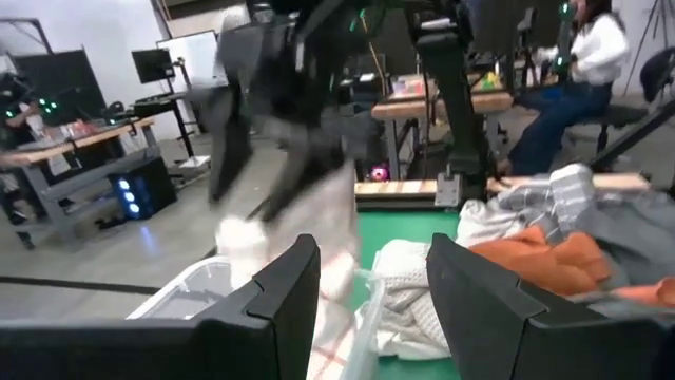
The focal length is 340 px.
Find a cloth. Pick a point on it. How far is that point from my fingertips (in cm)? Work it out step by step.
Where the fingertips would meet: pixel (372, 253), depth: about 11.0 cm
Cloth: pixel (488, 223), depth: about 65.1 cm
Ahead = object depth - fingertip depth = 65.1 - 11.0 = 54.1 cm
Right of the fingertips: about 27.3 cm
Down from the fingertips: about 3.8 cm
Distance = sqrt(ahead^2 + right^2 + down^2) = sqrt(54.1^2 + 27.3^2 + 3.8^2) = 60.7 cm
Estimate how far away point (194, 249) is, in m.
2.523
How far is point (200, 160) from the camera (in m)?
4.268
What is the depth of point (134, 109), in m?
3.593
